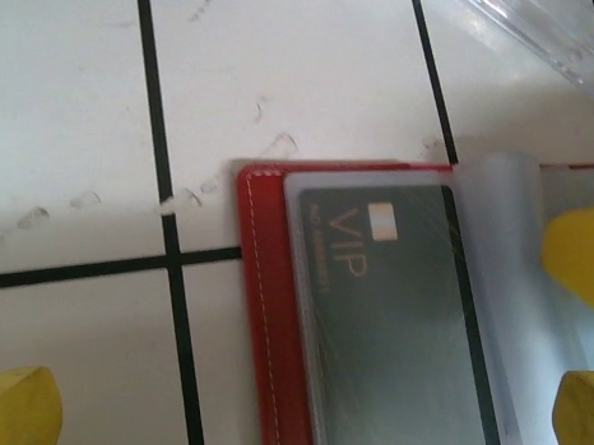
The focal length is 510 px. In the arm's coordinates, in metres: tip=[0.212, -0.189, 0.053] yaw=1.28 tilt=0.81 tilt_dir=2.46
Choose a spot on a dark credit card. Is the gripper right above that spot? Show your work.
Dark credit card: pixel (398, 337)
Where the gripper would land: (242, 381)
Gap right in the image ~ 0.042 m
Gap up in the image ~ 0.012 m
Image right, in the arm's axes = (cos(yaw), sin(yaw)) = (cos(1.28), sin(1.28)) = (0.287, 0.958)
Image up, in the arm's axes = (-sin(yaw), cos(yaw)) = (-0.958, 0.287)
Move = gap right * image right + gap up * image up = 0.042 * (0.287, 0.958) + 0.012 * (-0.958, 0.287) = (0.001, 0.044) m
New position = tip + move = (0.212, -0.189) + (0.001, 0.044) = (0.213, -0.145) m
Length of the move = sqrt(0.001**2 + 0.044**2) = 0.044 m
Lined up (within 0.02 m)? 0.044 >= 0.02, so no
